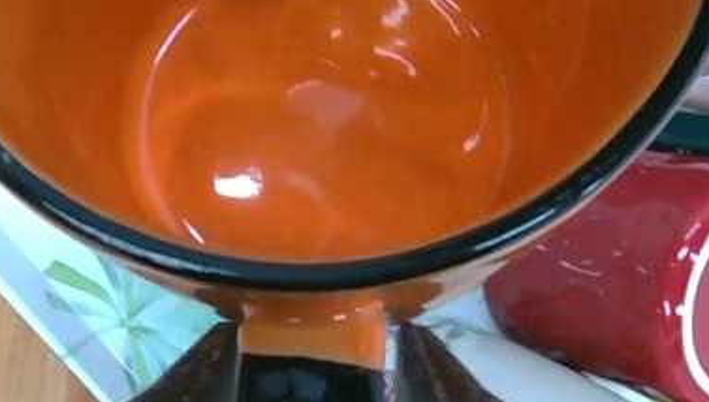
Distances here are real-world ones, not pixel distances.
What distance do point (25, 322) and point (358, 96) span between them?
133mm

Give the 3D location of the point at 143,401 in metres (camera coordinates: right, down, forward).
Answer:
(-0.028, 0.026, 0.103)

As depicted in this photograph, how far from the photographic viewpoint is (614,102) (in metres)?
0.088

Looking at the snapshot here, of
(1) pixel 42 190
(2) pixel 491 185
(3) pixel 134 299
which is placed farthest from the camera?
(3) pixel 134 299

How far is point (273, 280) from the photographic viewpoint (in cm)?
7.7

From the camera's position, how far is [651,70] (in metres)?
0.082

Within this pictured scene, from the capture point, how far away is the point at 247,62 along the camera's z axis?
145 mm

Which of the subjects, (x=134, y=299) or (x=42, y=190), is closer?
(x=42, y=190)

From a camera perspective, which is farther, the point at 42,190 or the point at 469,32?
the point at 469,32

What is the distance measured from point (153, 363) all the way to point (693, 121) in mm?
212

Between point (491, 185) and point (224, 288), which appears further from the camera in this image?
point (491, 185)

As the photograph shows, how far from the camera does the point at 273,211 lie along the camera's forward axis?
0.450ft

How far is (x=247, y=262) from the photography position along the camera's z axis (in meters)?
0.076

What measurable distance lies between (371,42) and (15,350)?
0.531 feet

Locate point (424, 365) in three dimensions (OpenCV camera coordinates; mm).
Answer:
(10, 24, 118)

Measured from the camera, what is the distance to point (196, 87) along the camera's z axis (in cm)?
14.3

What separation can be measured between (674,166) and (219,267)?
0.761 feet

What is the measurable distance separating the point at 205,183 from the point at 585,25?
0.067 metres

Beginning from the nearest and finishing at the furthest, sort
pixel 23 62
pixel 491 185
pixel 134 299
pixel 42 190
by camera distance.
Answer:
pixel 42 190, pixel 23 62, pixel 491 185, pixel 134 299

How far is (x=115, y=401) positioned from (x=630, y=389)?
0.169 metres

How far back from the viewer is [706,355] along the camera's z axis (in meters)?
0.251

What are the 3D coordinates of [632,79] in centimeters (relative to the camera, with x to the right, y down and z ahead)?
(2.9, -1.2, 8.6)

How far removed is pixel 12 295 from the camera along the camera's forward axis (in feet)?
0.723
